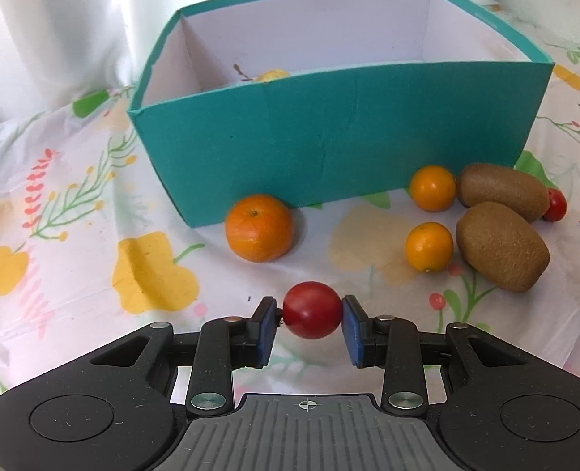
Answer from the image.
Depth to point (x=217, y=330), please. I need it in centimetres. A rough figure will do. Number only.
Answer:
10
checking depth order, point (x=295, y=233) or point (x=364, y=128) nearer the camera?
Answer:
point (x=364, y=128)
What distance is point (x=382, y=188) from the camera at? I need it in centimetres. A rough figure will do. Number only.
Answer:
24
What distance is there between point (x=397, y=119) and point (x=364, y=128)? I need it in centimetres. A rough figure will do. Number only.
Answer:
2
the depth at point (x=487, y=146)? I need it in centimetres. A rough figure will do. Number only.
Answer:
22
